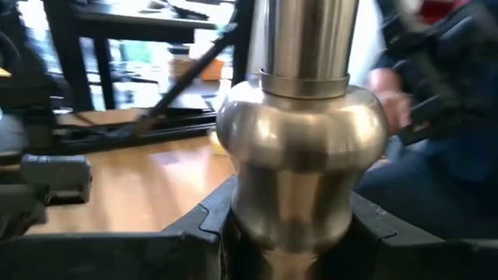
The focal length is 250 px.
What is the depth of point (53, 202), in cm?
17.9
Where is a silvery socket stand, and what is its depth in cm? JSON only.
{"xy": [301, 131], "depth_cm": 5.4}
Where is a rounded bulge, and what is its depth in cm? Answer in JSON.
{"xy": [282, 133], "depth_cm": 5.5}
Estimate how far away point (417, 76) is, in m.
0.246
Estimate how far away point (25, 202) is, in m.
0.167
